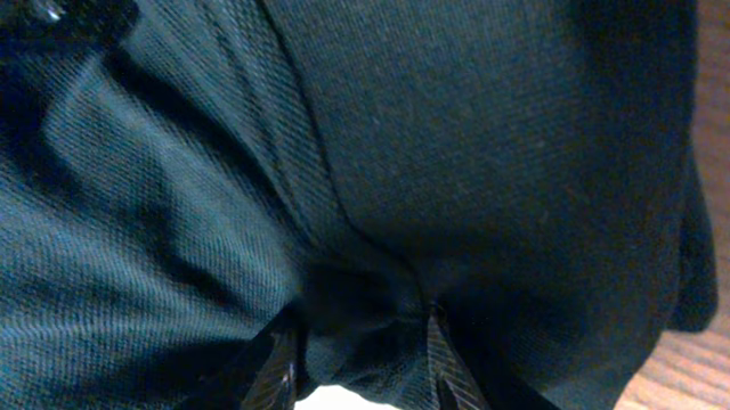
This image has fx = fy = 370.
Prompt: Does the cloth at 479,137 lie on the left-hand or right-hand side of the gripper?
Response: right

